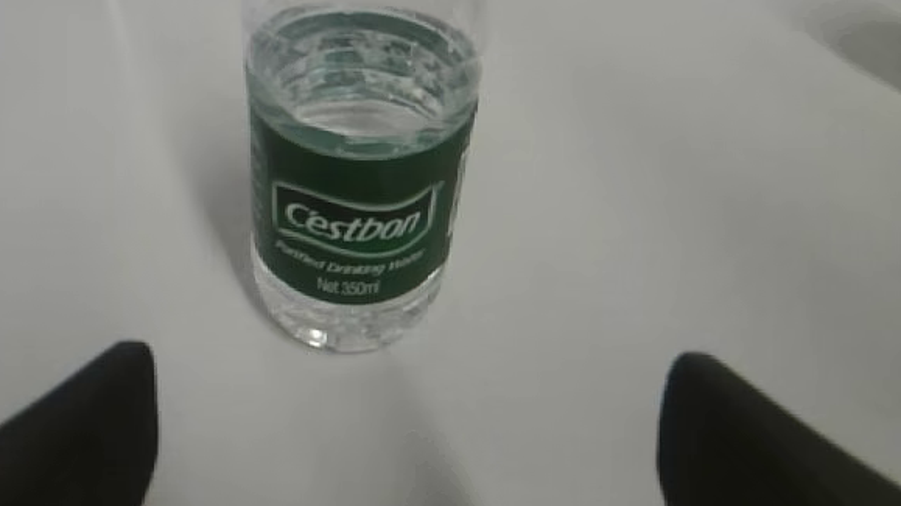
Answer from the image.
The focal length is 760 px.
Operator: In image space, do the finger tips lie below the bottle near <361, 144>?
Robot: Yes.
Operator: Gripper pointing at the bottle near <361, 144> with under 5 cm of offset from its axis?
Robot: Yes.
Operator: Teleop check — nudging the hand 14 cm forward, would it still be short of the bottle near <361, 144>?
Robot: No.
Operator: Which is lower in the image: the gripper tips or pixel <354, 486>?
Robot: Pixel <354, 486>.
